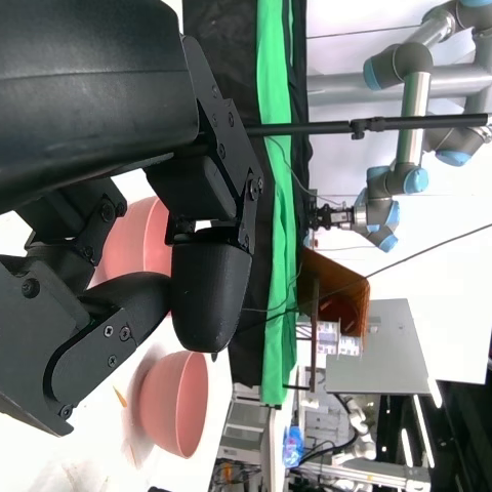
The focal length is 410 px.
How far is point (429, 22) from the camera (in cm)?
145.3
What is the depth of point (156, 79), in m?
0.086
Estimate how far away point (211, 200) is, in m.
0.128
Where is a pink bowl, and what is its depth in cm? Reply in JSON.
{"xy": [174, 388], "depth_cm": 43.7}
